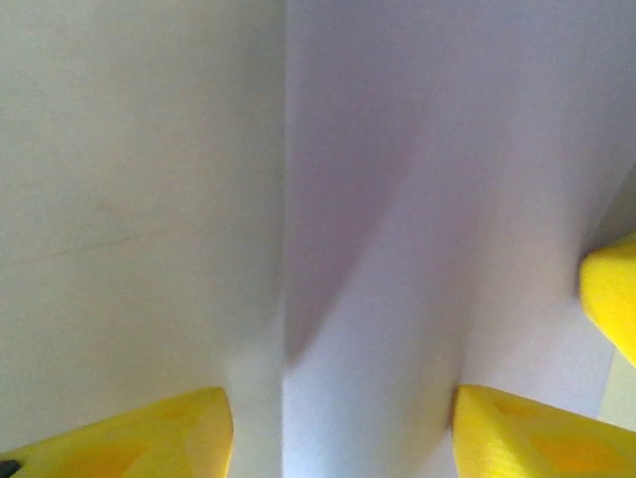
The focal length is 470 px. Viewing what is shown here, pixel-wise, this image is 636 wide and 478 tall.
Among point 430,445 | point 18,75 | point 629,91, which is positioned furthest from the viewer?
point 430,445

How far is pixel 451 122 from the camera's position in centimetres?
8.9

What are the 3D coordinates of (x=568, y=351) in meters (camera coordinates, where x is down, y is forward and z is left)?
(0.028, 0.117, -0.064)

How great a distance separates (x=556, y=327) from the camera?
0.113 metres

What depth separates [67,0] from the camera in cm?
6.9

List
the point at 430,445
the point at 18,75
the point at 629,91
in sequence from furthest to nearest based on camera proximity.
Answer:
the point at 430,445, the point at 629,91, the point at 18,75

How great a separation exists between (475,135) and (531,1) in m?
0.026

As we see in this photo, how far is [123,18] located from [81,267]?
4.2 centimetres

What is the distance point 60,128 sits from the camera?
75 millimetres

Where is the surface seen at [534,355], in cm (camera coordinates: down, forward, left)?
(2.9, 11.4, -5.4)

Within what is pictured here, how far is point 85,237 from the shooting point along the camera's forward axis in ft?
0.269

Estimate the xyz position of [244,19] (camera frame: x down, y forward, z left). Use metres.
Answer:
(-0.035, 0.075, 0.012)

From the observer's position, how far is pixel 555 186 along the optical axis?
9.9cm

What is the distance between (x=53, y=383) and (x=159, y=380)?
0.063ft

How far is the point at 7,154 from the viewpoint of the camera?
0.075 metres

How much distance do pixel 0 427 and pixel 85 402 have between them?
0.016 metres

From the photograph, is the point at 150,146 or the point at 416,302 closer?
the point at 150,146

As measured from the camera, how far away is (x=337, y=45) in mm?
79

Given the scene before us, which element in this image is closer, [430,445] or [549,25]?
[549,25]

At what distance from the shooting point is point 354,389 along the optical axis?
0.106 metres

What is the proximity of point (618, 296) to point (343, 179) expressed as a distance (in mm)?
62

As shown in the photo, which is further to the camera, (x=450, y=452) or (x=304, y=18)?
(x=450, y=452)

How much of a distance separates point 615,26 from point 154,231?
9.6cm
